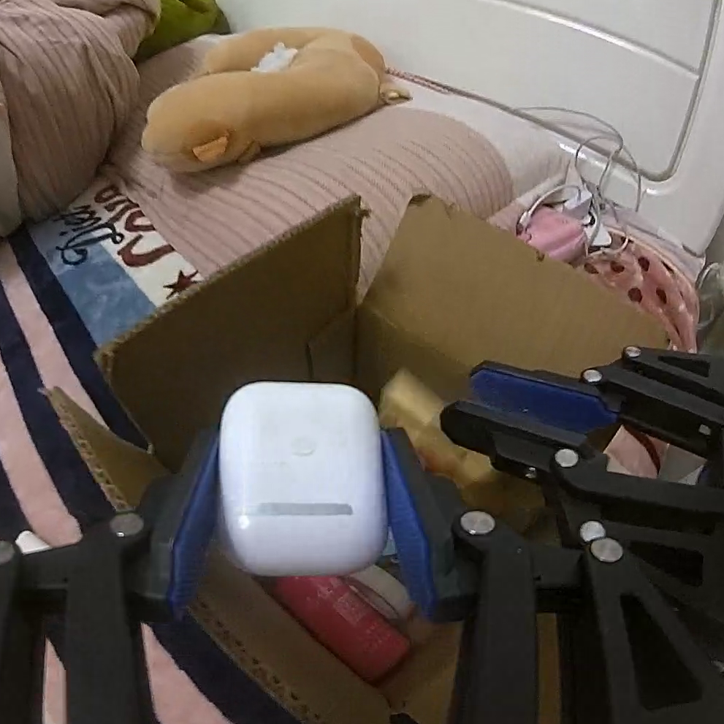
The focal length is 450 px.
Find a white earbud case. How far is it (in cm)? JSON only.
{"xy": [301, 473], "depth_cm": 10.0}
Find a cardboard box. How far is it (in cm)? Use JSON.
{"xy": [459, 294], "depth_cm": 20.7}
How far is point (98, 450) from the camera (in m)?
0.129
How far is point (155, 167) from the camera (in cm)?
51.0
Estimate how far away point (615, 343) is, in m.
0.162
